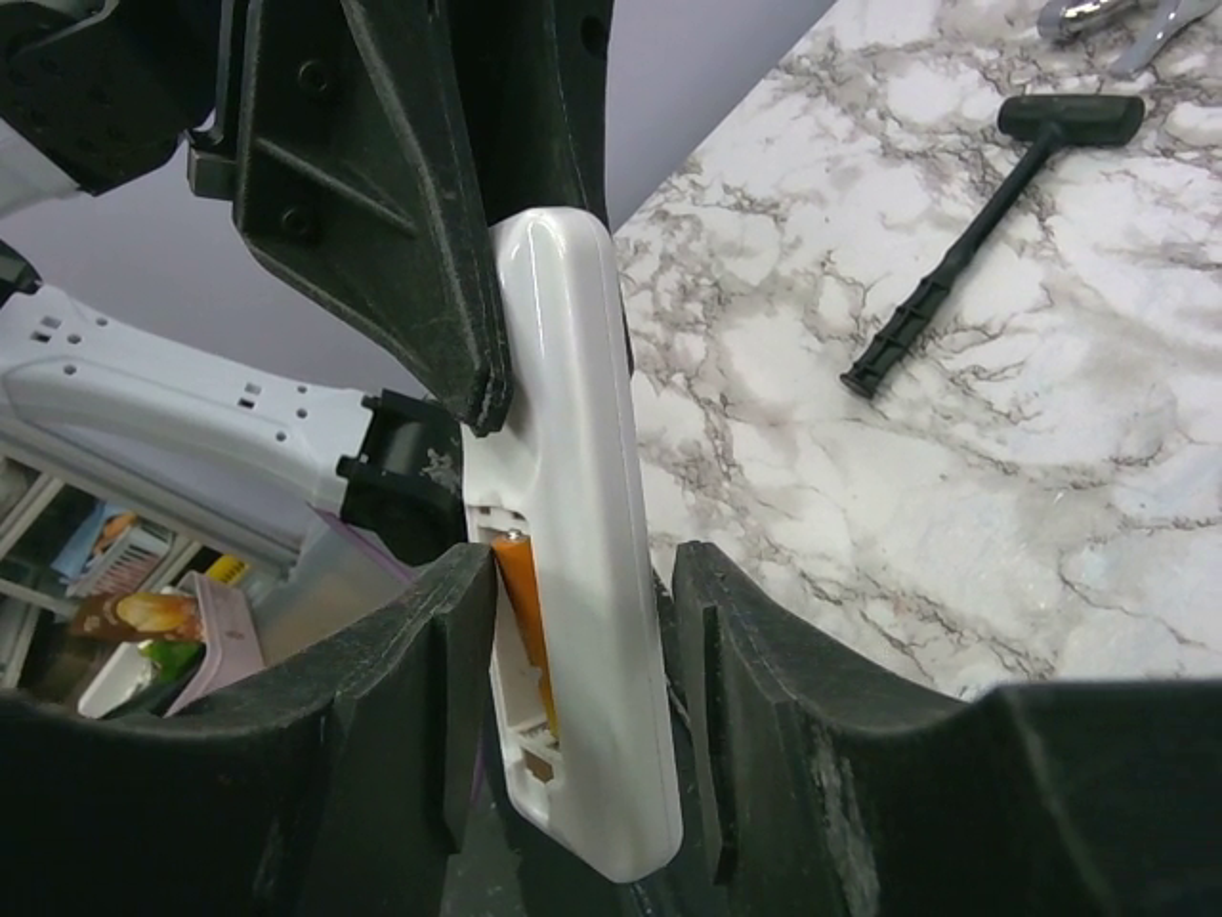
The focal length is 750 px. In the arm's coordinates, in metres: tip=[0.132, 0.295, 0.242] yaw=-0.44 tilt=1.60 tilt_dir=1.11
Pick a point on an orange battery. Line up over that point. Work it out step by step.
Orange battery: at (510, 549)
Going straight down, the gripper lands at: (585, 561)
Gap right in the picture ≈ -0.009 m
Gap up in the picture ≈ 0.000 m
Picture right, in the arm's axes = (cos(yaw), sin(yaw)) = (cos(-0.44), sin(-0.44)) = (0.905, -0.426)
Picture up, in the arm's axes = (-sin(yaw), cos(yaw)) = (0.426, 0.905)
Move = gap right × picture right + gap up × picture up = -0.009 × (0.905, -0.426) + 0.000 × (0.426, 0.905) = (-0.008, 0.004) m
Goal = tip + move = (0.132, 0.295) + (-0.008, 0.004) = (0.124, 0.299) m
Distance to move = √((-0.008)² + 0.004²) = 0.009 m
Lined up to begin with (within 0.02 m)? 0.009 < 0.02, so yes
